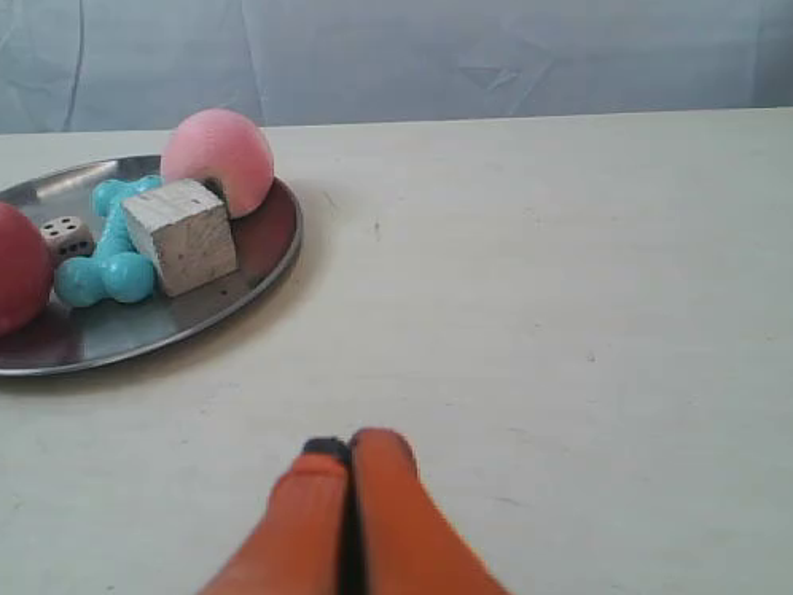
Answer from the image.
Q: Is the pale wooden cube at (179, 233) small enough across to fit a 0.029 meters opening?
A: no
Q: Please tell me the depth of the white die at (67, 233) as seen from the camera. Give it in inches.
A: 20.3 inches
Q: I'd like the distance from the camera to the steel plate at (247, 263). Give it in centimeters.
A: 51.1 centimeters
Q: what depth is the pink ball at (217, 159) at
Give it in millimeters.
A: 525 millimeters
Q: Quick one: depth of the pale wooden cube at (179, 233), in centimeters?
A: 46.9 centimeters
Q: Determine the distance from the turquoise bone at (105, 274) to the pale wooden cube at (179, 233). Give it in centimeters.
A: 5.3 centimeters
